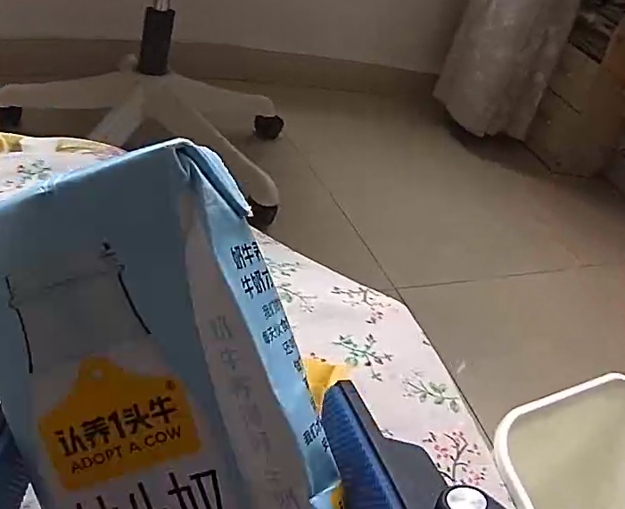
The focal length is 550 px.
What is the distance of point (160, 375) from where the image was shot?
0.085 meters

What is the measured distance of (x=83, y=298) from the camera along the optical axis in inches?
3.32

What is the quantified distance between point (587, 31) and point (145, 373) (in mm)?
1686

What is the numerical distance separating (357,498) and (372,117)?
4.518 feet

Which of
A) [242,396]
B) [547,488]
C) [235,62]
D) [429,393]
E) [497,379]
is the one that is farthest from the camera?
[235,62]

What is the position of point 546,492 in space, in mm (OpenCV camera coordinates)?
(261, 244, 511)

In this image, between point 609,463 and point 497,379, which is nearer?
point 609,463

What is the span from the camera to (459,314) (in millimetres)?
898

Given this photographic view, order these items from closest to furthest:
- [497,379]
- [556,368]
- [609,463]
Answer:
[609,463], [497,379], [556,368]

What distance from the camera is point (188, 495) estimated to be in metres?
0.084

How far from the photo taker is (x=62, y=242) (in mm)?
84

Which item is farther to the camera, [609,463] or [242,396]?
[609,463]

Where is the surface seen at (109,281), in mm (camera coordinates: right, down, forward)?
(-33, 4, 85)

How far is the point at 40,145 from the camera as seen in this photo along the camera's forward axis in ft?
1.426

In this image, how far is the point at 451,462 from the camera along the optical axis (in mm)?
326

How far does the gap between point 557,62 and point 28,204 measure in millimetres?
1633

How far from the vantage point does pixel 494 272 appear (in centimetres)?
102.8

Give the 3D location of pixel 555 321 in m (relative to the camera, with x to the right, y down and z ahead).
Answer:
(0.472, 0.124, 0.980)

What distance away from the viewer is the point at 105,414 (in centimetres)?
8.4

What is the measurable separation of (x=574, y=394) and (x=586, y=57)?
132.9 centimetres

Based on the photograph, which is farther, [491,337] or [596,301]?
[596,301]

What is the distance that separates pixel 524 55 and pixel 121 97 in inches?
41.38

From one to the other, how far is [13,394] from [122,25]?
1.250 meters
